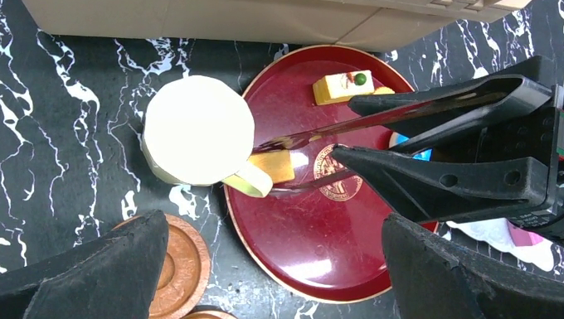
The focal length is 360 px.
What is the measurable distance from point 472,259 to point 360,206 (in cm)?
36.1

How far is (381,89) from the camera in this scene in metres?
0.469

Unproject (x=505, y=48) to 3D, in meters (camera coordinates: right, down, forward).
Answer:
(0.374, -0.186, 0.605)

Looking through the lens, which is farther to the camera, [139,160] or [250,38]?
[250,38]

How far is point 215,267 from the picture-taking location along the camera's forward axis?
1.215 ft

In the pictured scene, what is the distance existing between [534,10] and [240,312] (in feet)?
2.335

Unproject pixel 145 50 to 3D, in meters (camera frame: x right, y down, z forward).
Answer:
(-0.140, -0.111, 0.368)

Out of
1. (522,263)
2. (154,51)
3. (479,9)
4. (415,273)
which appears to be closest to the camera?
(415,273)

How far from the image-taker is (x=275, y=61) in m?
0.396

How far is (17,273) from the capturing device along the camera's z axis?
7.9cm

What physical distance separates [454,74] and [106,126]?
1.591 feet

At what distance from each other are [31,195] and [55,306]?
0.976 feet

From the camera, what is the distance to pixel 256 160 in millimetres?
389

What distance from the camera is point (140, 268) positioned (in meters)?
0.118

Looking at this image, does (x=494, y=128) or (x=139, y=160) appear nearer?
(x=494, y=128)

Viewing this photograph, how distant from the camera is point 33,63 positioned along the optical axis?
1.070 feet

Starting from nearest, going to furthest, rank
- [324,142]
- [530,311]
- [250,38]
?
1. [530,311]
2. [250,38]
3. [324,142]

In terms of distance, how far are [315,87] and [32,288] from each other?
1.281ft

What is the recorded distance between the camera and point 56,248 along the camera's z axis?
1.035 ft

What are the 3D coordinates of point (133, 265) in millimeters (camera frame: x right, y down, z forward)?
(-47, 34, 112)

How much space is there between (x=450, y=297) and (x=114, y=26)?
0.344 metres

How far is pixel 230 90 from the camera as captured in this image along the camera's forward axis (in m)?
0.280

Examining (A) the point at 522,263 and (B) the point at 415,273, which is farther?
(A) the point at 522,263
